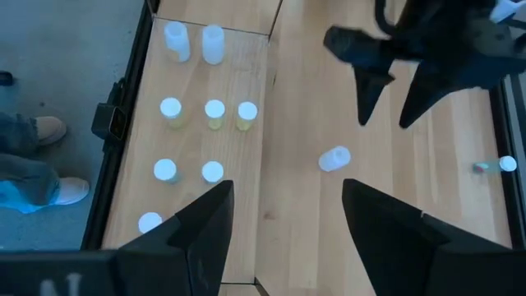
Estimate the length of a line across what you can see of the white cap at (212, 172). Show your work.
Physical span ≈ 2.6 cm
Edges: (202, 172), (223, 172)
Apparent span = 223 − 202 = 21 px
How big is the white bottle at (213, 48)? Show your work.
Physical span ≈ 6.3 cm
Edges: (213, 25), (213, 64)
Apparent span = 64 − 25 = 39 px
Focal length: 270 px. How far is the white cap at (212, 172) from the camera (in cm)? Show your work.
Depth = focal length × physical span / apparent span = 270 × 2.6 / 21 = 33.4 cm
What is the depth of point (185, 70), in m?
0.430
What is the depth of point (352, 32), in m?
0.231
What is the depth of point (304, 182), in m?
0.465
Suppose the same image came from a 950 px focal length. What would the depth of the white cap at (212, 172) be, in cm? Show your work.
Depth = focal length × physical span / apparent span = 950 × 2.6 / 21 = 117.6 cm
